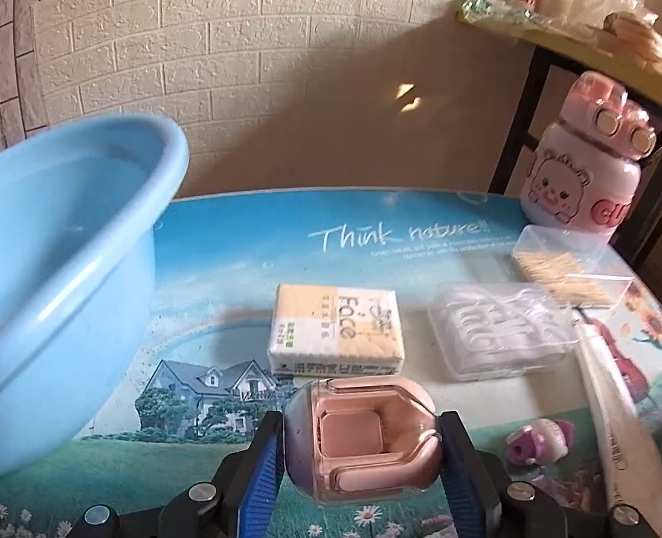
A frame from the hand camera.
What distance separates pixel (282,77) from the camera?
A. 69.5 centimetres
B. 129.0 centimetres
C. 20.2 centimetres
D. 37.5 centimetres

A. 69.5 centimetres

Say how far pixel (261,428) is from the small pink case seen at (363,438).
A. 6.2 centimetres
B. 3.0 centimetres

B. 3.0 centimetres

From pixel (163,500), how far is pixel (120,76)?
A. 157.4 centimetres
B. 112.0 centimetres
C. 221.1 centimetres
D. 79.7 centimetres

D. 79.7 centimetres

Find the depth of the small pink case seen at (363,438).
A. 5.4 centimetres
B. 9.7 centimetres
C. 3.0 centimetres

B. 9.7 centimetres

